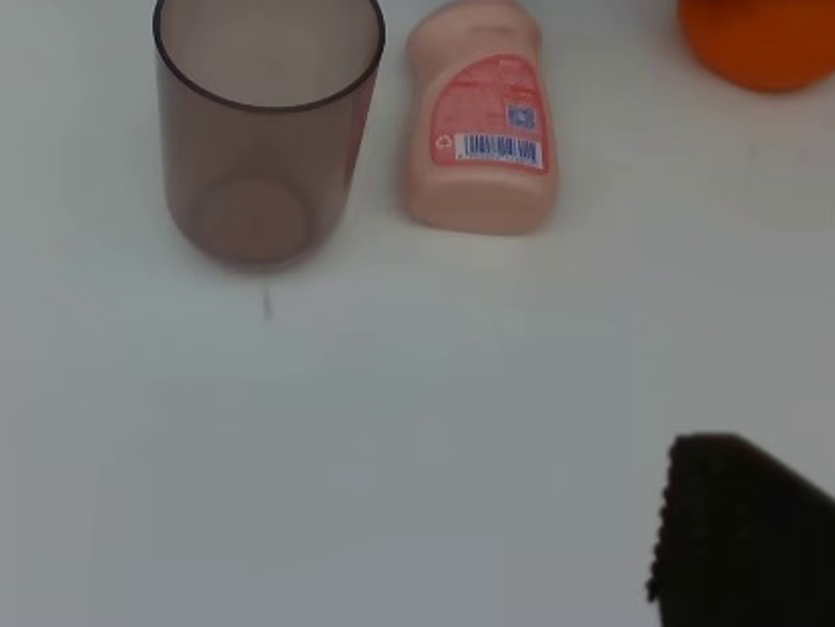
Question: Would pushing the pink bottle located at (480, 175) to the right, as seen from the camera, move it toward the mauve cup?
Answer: no

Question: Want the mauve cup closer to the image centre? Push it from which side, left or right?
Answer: left

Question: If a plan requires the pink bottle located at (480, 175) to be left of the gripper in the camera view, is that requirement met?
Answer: no

